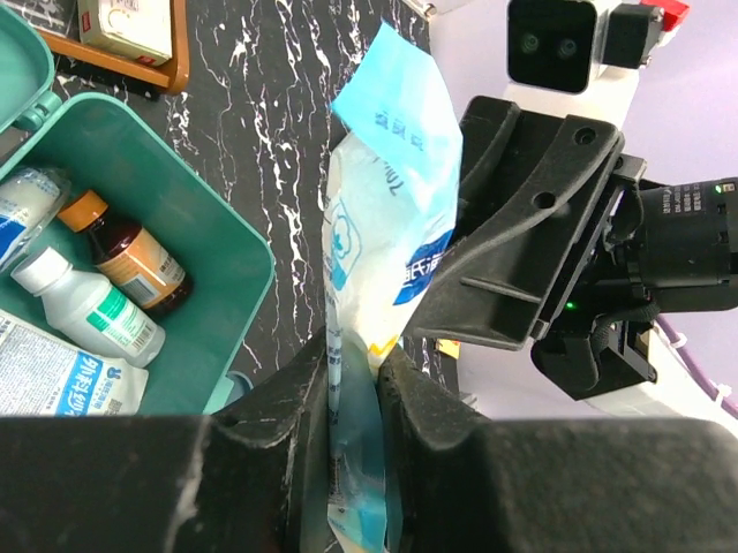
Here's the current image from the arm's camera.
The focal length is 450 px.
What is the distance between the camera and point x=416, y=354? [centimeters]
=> 72.4 cm or so.
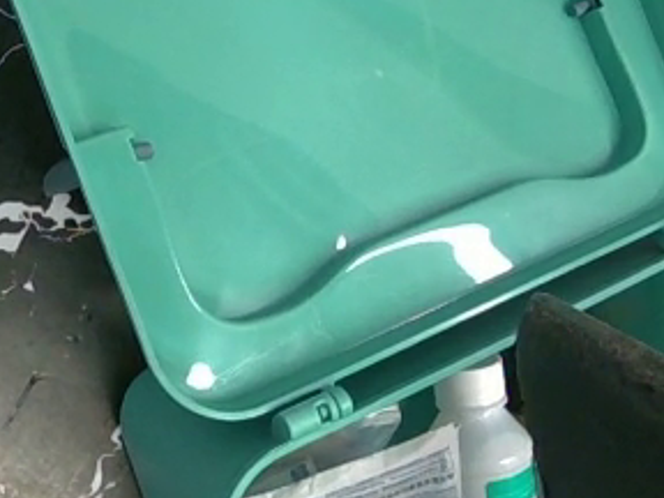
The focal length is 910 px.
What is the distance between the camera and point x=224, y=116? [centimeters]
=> 26.3 cm or so.
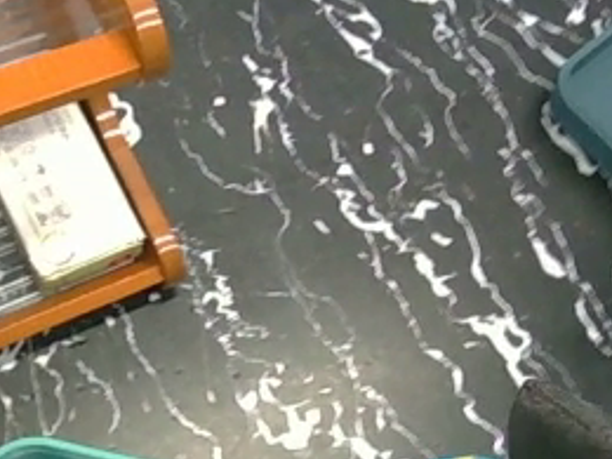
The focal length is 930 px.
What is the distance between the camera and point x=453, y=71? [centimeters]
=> 57.9 cm or so.
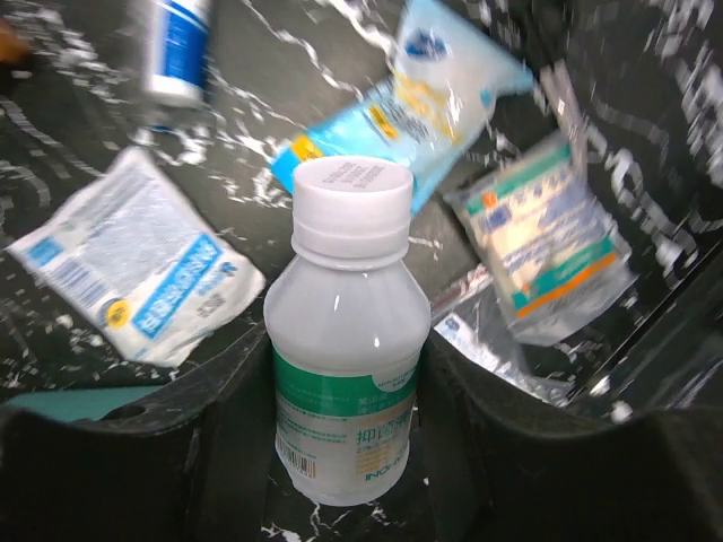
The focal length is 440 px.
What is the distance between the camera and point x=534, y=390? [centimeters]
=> 31.2 cm or so.
